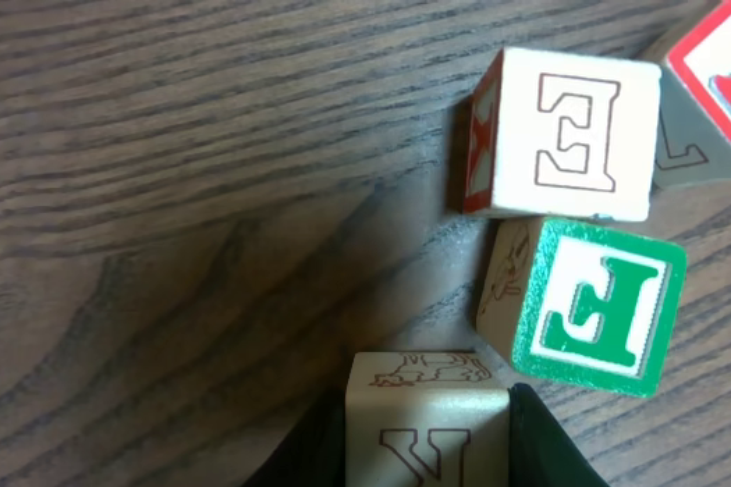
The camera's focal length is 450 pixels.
Q: Which way should a wrist camera swing, right or left, to re-center its view from the pale block at (x=426, y=398) to the green block at (x=581, y=294)?
A. right
B. left
A: A.
Q: Which direction, left or right in the image, do you nudge the green block at (x=581, y=294) to move it nearer the pale block at (x=426, y=398)?
A. left
B. right
A: A.
